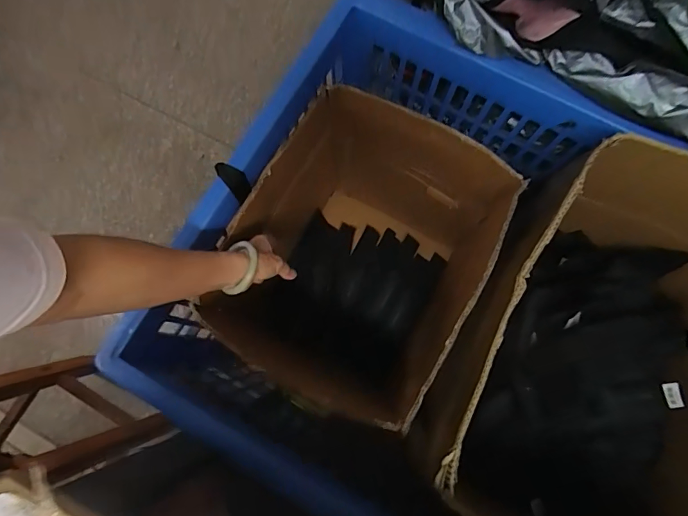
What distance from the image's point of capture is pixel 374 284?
973 millimetres

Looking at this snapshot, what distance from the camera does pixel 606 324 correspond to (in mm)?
662

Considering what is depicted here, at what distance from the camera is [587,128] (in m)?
0.612

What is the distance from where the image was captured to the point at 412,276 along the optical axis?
3.180 feet

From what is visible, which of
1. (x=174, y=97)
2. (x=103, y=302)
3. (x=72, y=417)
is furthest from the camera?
(x=174, y=97)

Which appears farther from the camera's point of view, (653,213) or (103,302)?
(653,213)

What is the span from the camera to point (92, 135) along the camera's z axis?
1121 mm

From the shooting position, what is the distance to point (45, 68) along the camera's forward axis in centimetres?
114.2

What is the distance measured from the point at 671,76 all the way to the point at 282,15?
1083 mm

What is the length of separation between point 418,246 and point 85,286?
0.752 m

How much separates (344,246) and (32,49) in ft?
3.240

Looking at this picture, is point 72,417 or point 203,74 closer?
point 72,417

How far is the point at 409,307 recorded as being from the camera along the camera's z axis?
0.931 metres

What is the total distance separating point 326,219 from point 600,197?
55.5 cm

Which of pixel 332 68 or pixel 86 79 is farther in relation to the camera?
pixel 86 79

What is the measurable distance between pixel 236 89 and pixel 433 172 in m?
0.631

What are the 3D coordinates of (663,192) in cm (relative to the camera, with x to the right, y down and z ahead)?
(45.4, -9.3, 61.2)

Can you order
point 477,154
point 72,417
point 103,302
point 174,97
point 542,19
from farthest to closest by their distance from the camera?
point 174,97 → point 72,417 → point 477,154 → point 542,19 → point 103,302

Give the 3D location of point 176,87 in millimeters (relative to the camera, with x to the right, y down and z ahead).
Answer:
(-440, -448, 1135)

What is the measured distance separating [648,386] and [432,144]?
49.2cm

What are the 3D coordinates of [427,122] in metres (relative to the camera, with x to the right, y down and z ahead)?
(0.120, -0.196, 0.624)

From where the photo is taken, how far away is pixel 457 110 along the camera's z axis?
719mm

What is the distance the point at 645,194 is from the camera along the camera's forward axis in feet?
2.071
